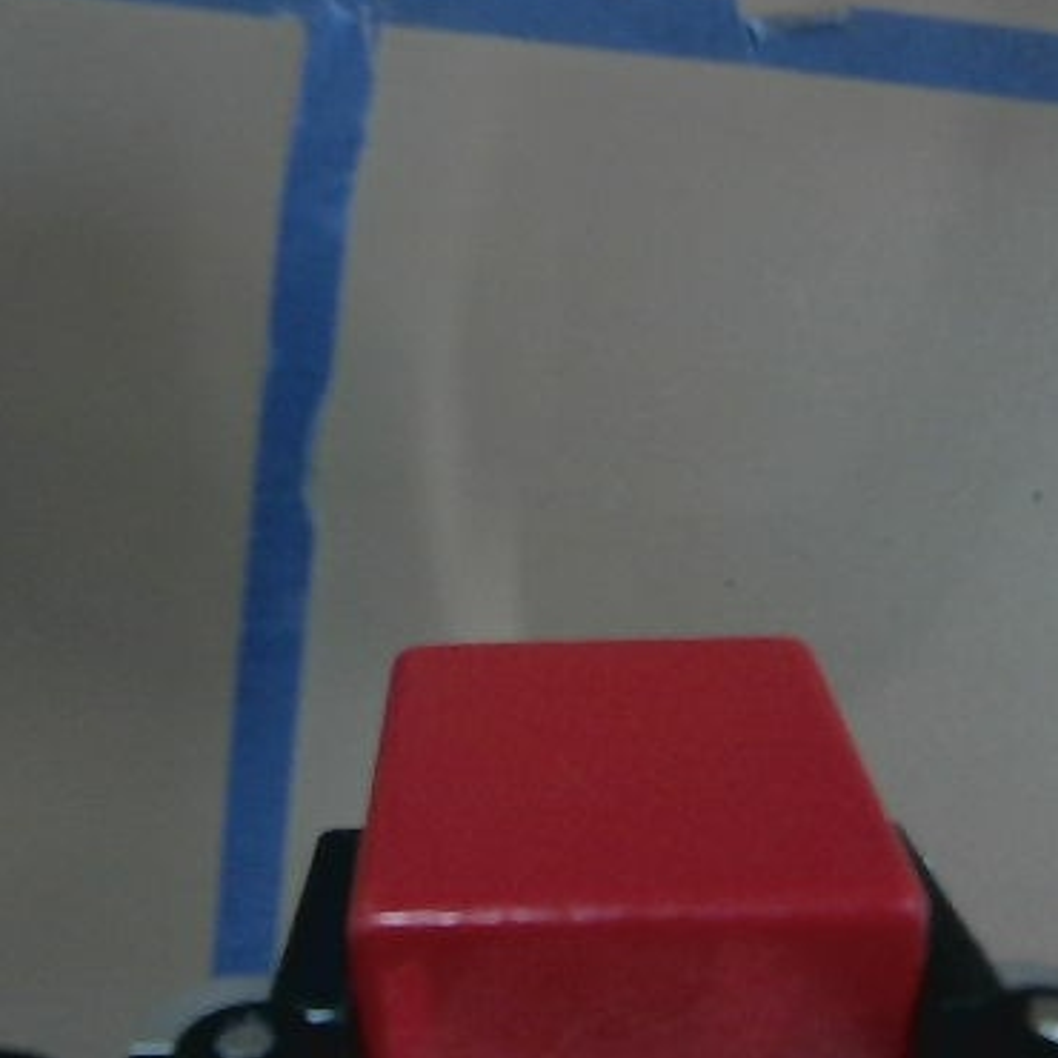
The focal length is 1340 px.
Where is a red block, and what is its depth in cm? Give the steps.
Location: (639, 887)
Opposite edges: (358, 872), (913, 872)
Size in the image = 913 - 358 = 555 px
Physical size ≈ 5.1 cm
Depth = focal length × physical size / size in the image = 1340 × 5.1 / 555 = 12.3 cm
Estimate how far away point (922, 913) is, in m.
0.119
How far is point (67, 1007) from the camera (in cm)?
23.4
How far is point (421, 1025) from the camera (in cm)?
11.9
